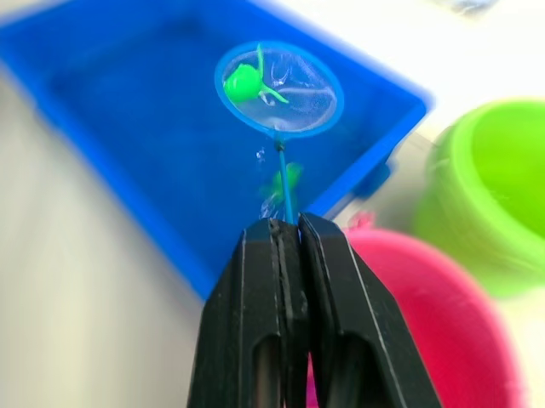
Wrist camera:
The image puts the spot at pixel column 480, row 306 at a depth of 147 millimeters.
From the lens, the spot at pixel column 309, row 237 is about 74 millimeters away.
From the look of it, the spot at pixel column 352, row 271 is 65 millimeters from the camera.
Out of the spot at pixel column 283, row 78 and the spot at pixel column 327, row 280, the one further from the camera is the spot at pixel column 283, row 78.
